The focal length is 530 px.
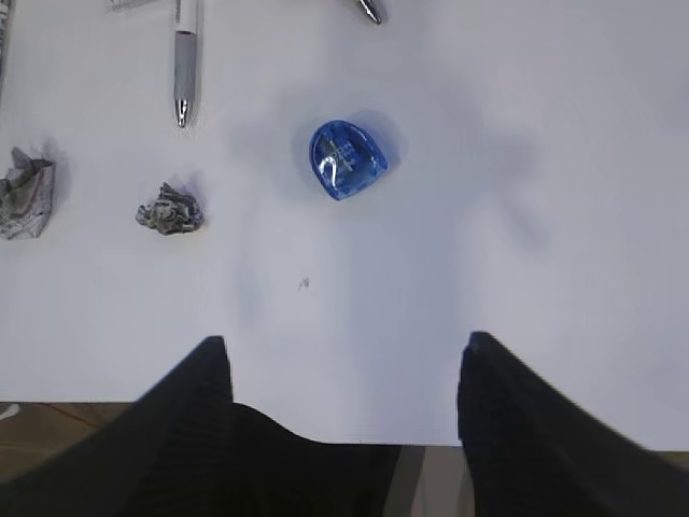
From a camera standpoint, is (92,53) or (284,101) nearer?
(284,101)

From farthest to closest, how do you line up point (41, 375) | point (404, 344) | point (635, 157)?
1. point (41, 375)
2. point (404, 344)
3. point (635, 157)

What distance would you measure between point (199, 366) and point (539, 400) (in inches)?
2.40

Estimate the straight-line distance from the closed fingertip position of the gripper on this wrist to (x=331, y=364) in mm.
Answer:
199

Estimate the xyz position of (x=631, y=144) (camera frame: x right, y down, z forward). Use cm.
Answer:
(14.2, -4.6, 26.4)

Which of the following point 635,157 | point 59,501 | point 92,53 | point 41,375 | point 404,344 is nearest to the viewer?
point 59,501

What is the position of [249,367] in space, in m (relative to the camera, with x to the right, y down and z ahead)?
(-0.060, 0.080, 0.327)

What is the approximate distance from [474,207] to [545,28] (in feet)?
0.32

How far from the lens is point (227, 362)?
0.12 meters

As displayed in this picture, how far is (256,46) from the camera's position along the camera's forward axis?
1.021 ft

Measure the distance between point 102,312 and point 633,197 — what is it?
32.4 centimetres

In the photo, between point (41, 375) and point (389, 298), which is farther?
point (41, 375)

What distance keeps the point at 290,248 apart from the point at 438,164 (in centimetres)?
9.9

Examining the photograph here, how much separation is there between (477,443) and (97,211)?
1.023 feet

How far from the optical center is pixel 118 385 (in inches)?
13.85

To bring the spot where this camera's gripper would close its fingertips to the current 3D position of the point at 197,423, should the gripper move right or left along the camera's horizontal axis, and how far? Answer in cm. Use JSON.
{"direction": "left", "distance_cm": 2.5}

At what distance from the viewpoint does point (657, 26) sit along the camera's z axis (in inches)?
10.15

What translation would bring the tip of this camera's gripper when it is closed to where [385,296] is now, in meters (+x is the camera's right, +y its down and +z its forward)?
(0.024, 0.008, 0.181)

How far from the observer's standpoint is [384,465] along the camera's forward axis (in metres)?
0.31

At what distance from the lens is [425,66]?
287 millimetres

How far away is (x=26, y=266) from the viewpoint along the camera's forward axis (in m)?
0.36

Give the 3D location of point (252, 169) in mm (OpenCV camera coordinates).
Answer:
(-56, -41, 318)

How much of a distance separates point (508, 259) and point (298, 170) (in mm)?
128

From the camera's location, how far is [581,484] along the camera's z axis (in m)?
0.07

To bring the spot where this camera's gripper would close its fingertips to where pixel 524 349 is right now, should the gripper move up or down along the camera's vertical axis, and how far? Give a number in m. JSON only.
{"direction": "down", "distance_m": 0.034}

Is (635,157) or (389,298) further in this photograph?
(389,298)

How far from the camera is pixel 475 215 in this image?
0.29 m
